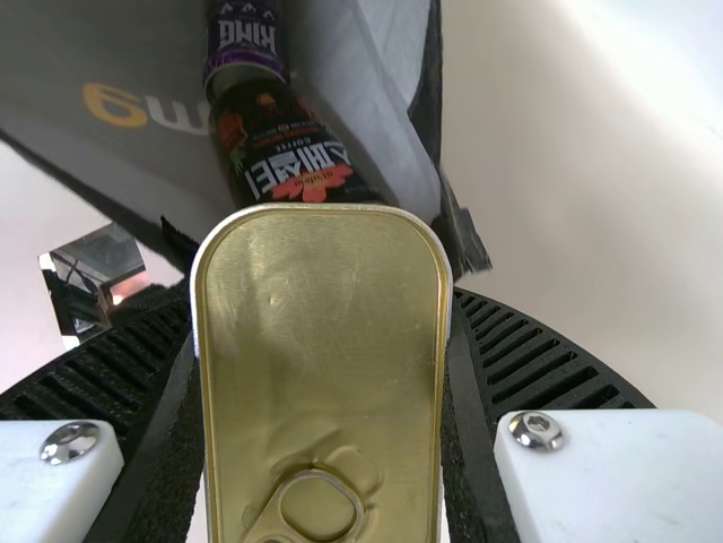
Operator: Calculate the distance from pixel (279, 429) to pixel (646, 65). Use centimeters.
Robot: ~36.6 cm
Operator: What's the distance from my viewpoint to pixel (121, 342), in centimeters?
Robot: ~9.1 cm
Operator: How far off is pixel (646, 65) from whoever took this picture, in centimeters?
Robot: ~32.0 cm
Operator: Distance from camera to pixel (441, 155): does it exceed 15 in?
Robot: nope
